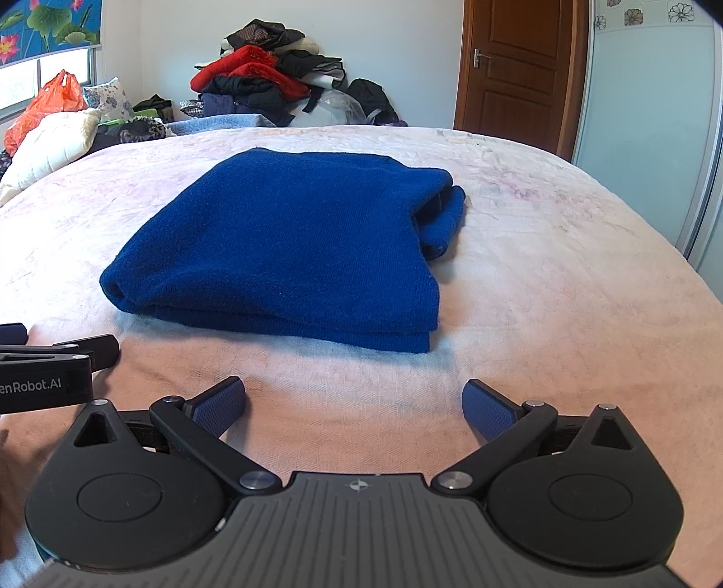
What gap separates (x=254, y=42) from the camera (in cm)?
144.7

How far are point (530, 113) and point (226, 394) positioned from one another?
8.553 ft

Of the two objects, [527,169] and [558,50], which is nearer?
[527,169]

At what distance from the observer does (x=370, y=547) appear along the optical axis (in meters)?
0.041

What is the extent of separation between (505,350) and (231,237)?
17.1 centimetres

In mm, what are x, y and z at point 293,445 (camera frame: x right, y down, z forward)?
(-26, 57, 124)

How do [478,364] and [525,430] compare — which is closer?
[525,430]

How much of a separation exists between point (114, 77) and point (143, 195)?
2791 millimetres

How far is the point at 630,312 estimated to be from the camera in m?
0.194

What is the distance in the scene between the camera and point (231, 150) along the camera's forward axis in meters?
0.520

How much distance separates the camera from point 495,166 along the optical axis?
466 mm

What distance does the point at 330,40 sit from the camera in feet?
6.002

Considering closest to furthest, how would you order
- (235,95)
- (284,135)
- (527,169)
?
(527,169) → (284,135) → (235,95)

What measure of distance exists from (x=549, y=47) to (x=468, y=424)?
2.670 metres

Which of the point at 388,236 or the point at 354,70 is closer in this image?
the point at 388,236

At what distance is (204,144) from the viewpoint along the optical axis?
570 mm

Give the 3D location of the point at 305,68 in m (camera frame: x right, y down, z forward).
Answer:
(-0.315, -1.366, 1.613)

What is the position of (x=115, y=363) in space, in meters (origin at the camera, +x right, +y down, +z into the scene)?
(-0.134, 0.033, 0.147)

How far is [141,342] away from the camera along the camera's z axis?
16.1 centimetres

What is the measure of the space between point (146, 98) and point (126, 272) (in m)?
3.176

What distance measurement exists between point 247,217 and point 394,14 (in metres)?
2.420

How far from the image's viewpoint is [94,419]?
0.066m

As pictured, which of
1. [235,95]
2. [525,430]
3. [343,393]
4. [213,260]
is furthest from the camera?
[235,95]
